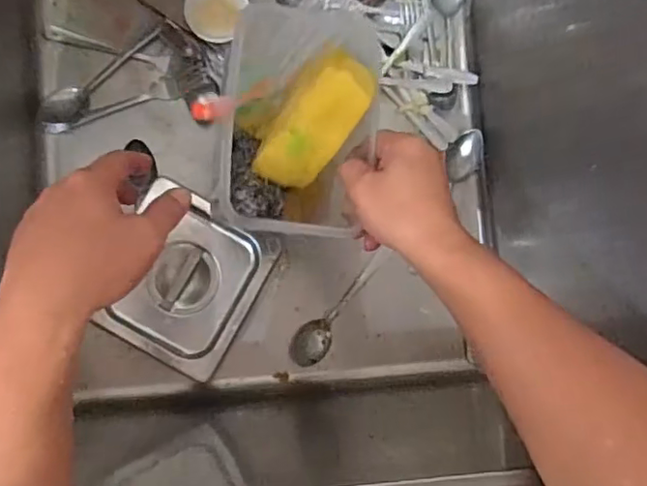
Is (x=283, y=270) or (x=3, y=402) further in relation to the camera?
(x=283, y=270)

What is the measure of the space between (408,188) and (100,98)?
1.305ft

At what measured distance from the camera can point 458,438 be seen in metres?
0.674

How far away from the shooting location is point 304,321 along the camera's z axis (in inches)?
26.17

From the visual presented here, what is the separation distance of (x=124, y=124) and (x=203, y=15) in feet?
0.500

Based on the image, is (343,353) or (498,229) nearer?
(498,229)

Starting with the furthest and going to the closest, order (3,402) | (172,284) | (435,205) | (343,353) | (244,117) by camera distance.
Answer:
1. (343,353)
2. (172,284)
3. (244,117)
4. (435,205)
5. (3,402)

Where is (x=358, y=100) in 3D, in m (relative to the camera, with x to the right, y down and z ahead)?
(0.025, -0.108, 0.448)

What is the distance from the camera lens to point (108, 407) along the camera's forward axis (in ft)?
2.082

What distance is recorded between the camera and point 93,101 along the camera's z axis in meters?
0.639

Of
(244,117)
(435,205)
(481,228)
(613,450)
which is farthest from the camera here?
(481,228)

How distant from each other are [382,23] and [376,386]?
1.370 feet

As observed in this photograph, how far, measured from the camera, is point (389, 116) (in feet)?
2.283

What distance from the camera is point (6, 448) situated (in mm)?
269

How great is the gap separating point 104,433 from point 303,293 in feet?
0.885

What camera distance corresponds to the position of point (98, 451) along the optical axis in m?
0.635

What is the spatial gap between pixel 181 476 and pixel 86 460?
0.106 meters

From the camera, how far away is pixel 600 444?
34.2cm

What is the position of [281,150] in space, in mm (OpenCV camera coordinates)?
(-34, -73, 462)

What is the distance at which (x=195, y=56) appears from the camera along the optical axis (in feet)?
2.146

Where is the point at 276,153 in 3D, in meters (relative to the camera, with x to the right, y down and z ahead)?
(-0.038, -0.071, 0.463)

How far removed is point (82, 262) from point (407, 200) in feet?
0.747

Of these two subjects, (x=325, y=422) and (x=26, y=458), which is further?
(x=325, y=422)
